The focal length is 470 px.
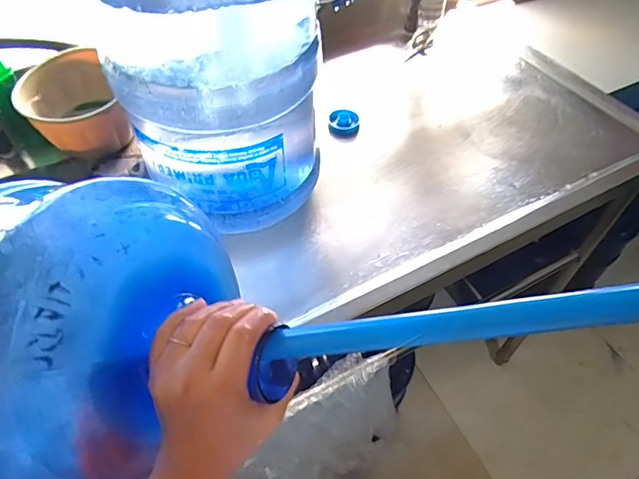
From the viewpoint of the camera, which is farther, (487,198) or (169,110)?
(487,198)

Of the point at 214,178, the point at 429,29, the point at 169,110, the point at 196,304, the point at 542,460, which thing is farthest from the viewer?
the point at 542,460

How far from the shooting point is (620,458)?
1332 mm

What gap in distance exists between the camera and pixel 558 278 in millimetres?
1072

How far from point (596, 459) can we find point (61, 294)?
1.526m

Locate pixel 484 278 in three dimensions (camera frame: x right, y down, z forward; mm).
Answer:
(481, 113, 1371)

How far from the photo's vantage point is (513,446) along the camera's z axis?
131.1 cm

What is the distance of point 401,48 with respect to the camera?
3.309 feet

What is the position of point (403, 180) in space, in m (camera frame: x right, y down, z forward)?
(0.133, -0.094, 0.747)

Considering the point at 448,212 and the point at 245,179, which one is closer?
the point at 245,179

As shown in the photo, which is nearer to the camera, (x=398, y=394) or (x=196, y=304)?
(x=196, y=304)

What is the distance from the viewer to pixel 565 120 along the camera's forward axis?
2.748ft

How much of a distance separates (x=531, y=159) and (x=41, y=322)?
0.747 meters

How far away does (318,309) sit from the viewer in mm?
593

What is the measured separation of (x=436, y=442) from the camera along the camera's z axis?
1287 millimetres

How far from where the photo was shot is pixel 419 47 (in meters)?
0.978

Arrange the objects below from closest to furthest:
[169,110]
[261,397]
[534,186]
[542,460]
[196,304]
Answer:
[261,397], [196,304], [169,110], [534,186], [542,460]

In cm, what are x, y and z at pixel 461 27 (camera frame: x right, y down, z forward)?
(33.7, -50.4, 111.6)

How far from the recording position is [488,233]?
0.657m

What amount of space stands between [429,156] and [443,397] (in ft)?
2.796

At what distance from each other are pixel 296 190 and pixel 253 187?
0.076m

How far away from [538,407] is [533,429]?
0.066 m

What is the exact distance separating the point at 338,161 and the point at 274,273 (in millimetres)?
212
